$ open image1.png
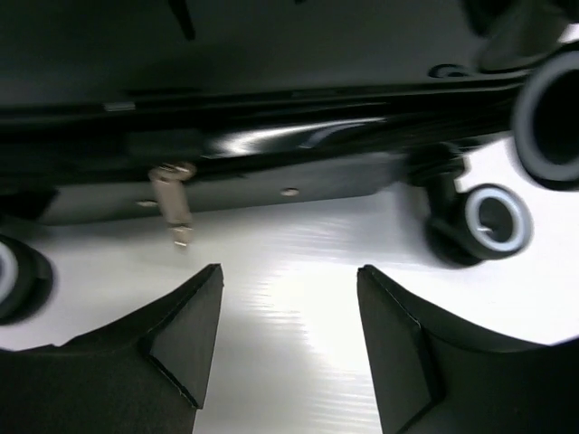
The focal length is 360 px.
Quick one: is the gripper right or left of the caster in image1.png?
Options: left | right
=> right
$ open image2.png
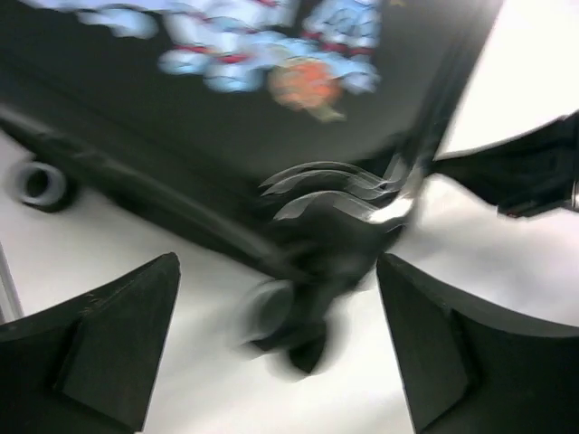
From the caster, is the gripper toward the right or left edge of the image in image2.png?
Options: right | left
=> right
